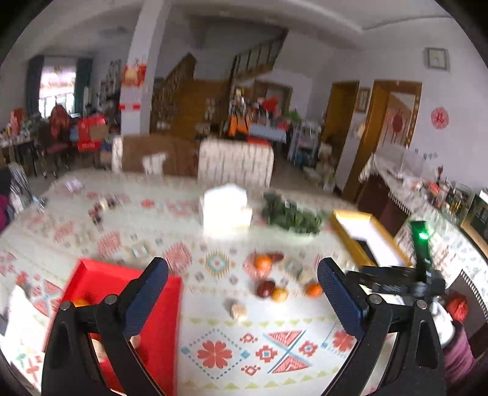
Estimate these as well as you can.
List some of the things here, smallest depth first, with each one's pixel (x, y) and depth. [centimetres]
- red tray: [92, 280], 27.0 cm
- yellow fruit: [279, 294], 33.0 cm
- orange fruit: [313, 289], 34.7 cm
- orange fruit: [263, 263], 39.9 cm
- white tissue box: [212, 218], 49.1 cm
- green leafy vegetable: [286, 215], 54.3 cm
- patterned covered chair: [220, 161], 97.9 cm

